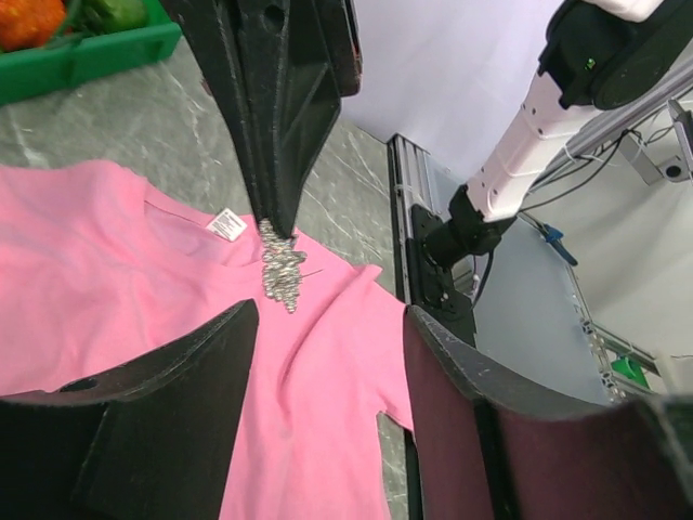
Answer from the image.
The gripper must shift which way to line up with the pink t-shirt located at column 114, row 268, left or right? Left
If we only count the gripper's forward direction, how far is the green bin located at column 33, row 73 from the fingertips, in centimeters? Roughly 28.5 centimeters
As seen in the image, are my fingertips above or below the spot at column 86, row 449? Above
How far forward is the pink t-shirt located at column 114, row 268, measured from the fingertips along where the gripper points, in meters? Roughly 0.142 meters
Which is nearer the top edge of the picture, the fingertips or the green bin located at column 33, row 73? The green bin located at column 33, row 73
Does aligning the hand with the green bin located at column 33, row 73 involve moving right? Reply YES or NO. NO
